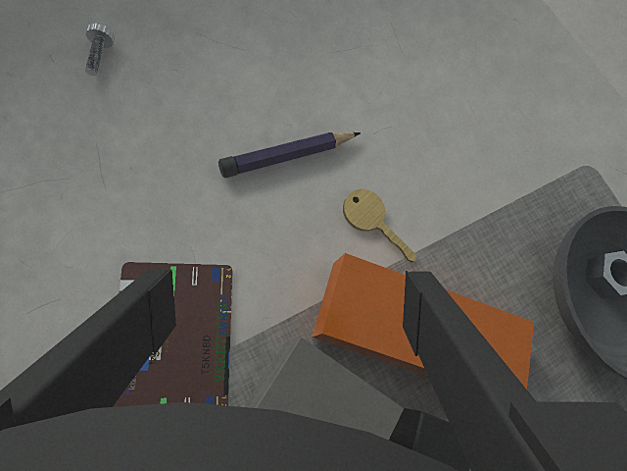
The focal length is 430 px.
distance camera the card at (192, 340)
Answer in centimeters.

about 21.1 cm

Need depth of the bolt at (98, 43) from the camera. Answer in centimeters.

about 23.9 cm

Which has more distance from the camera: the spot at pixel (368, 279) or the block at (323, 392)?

the spot at pixel (368, 279)

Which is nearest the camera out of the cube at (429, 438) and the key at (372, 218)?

the cube

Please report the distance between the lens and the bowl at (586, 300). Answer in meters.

about 0.267 m

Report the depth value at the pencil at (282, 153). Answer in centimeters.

about 24.4 cm

